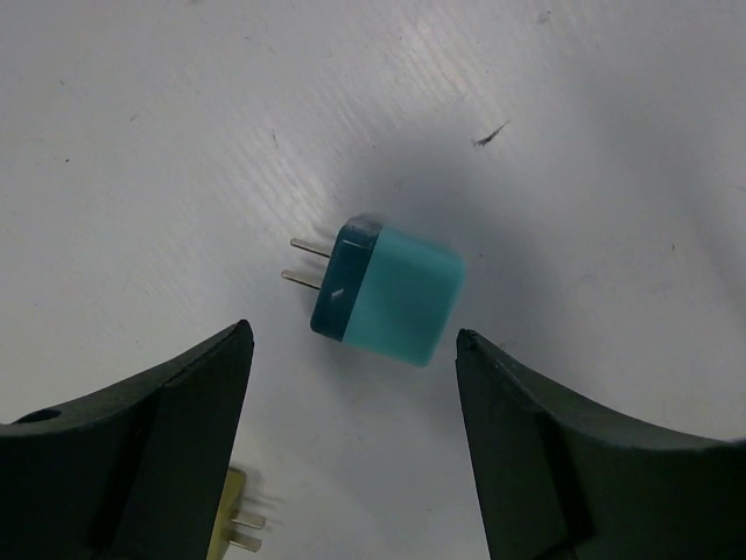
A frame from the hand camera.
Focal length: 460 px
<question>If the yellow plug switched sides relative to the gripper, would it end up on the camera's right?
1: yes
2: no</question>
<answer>1: yes</answer>
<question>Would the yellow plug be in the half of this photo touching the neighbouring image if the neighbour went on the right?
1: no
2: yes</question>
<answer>1: no</answer>
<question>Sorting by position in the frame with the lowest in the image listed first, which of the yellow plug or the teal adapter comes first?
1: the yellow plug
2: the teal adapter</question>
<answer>1: the yellow plug</answer>
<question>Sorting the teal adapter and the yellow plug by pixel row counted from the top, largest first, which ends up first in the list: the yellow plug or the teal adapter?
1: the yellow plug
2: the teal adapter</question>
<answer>1: the yellow plug</answer>
